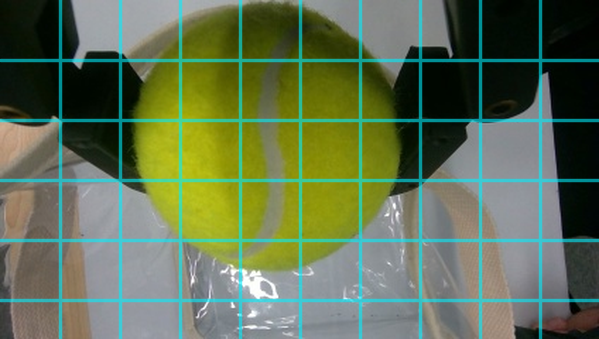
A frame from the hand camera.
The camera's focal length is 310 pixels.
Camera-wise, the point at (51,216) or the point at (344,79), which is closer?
point at (344,79)
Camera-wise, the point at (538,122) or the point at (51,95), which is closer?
point at (51,95)
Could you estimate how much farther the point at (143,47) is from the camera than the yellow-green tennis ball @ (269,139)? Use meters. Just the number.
0.065
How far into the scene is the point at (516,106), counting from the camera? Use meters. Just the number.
0.068
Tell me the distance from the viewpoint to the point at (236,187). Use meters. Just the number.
0.065
